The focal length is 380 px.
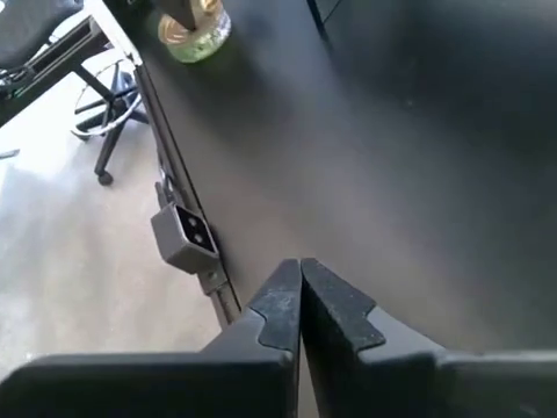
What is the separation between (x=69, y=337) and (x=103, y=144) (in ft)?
2.75

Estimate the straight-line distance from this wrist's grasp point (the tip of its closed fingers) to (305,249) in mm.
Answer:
190

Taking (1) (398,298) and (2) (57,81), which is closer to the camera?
(1) (398,298)

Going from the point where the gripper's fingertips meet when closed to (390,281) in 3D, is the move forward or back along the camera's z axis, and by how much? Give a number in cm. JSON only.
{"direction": "forward", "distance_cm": 15.4}

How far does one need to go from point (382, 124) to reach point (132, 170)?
1.53 metres

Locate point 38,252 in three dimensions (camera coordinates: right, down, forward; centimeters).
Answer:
(-109.9, 19.9, 168.4)

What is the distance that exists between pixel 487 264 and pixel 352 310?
21.1 centimetres

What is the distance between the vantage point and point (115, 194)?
1.64 meters

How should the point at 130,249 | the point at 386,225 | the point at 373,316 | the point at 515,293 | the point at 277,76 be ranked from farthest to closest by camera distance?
the point at 130,249 > the point at 277,76 > the point at 386,225 > the point at 515,293 > the point at 373,316

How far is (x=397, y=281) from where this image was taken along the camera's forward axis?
262mm

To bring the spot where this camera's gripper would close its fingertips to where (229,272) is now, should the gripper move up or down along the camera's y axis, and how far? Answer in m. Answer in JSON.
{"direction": "down", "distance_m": 0.034}

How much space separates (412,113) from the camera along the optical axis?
313mm

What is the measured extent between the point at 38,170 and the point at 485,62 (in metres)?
2.20

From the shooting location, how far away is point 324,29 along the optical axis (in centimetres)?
39.5

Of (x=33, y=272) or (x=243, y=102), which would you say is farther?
(x=33, y=272)

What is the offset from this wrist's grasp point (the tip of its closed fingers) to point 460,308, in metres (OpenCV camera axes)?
(0.108, 0.044, 0.132)

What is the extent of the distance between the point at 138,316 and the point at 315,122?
119.2 cm

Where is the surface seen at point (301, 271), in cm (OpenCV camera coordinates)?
(0.6, 1.5, 9.4)

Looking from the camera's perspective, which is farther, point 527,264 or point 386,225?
point 386,225

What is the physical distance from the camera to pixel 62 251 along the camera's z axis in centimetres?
162.6

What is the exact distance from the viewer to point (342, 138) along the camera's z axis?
0.33 meters

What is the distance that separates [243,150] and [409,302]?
0.674ft

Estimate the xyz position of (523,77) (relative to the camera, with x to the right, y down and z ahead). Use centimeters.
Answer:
(18.5, -10.0, 28.9)

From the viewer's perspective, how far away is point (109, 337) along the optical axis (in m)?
1.32

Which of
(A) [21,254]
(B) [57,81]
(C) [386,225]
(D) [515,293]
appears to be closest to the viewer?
(D) [515,293]

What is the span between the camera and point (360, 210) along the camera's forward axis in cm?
29.5

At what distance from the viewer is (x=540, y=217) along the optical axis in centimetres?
24.5
